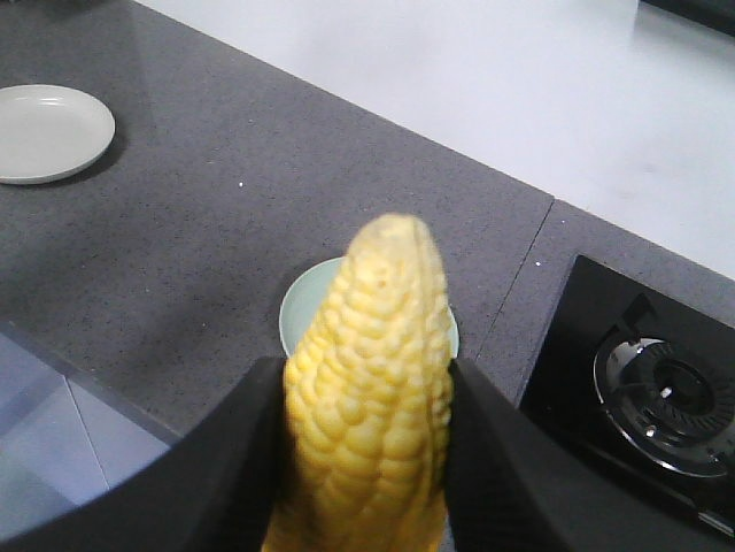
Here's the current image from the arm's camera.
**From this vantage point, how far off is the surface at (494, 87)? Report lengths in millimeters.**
818 mm

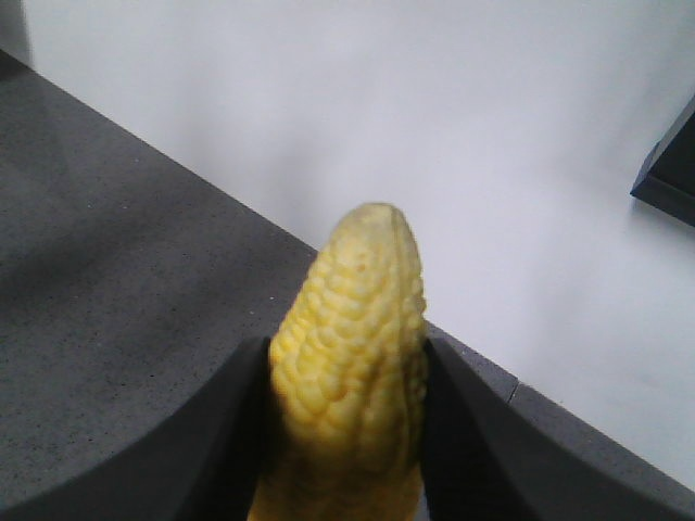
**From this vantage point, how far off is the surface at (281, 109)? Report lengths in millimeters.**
601 mm

